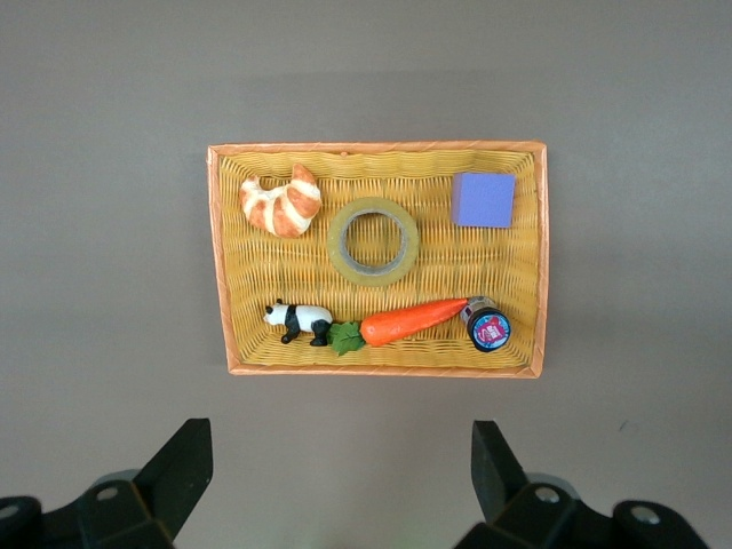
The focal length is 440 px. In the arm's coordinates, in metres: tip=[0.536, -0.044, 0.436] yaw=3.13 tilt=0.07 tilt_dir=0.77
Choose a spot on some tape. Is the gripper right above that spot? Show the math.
Tape: at (364, 275)
Going straight down, the gripper lands at: (376, 286)
Gap right in the picture ≈ -0.014 m
Gap up in the picture ≈ 0.015 m
Picture right, in the arm's axes = (cos(yaw), sin(yaw)) = (cos(3.13), sin(3.13)) = (-1.000, 0.012)
Picture up, in the arm's axes = (-sin(yaw), cos(yaw)) = (-0.012, -1.000)
Move = gap right × picture right + gap up × picture up = -0.014 × (-1.000, 0.012) + 0.015 × (-0.012, -1.000) = (0.014, -0.015) m
Target = tip + move = (0.536, -0.044) + (0.014, -0.015) = (0.550, -0.059) m
Length of the move = √(0.014² + (-0.015)²) = 0.021 m
Lined up (within 0.02 m)? 0.021 ≥ 0.02, so no
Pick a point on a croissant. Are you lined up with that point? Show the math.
Croissant: at (283, 211)
Going straight down, the gripper lands at: (376, 286)
Gap right in the picture ≈ -0.111 m
Gap up in the picture ≈ 0.096 m
Picture right, in the arm's axes = (cos(yaw), sin(yaw)) = (cos(3.13), sin(3.13)) = (-1.000, 0.012)
Picture up, in the arm's axes = (-sin(yaw), cos(yaw)) = (-0.012, -1.000)
Move = gap right × picture right + gap up × picture up = -0.111 × (-1.000, 0.012) + 0.096 × (-0.012, -1.000) = (0.110, -0.097) m
Target = tip + move = (0.536, -0.044) + (0.110, -0.097) = (0.646, -0.141) m
Length of the move = √(0.110² + (-0.097)²) = 0.147 m
Lined up (within 0.02 m)? 0.147 ≥ 0.02, so no
